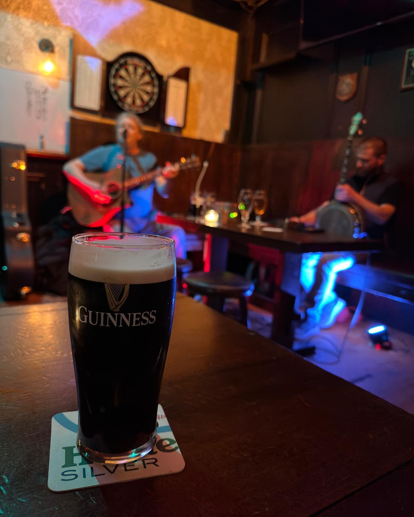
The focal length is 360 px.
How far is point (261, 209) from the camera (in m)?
2.006
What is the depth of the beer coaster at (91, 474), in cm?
32.5
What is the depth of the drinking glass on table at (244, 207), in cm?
207.4
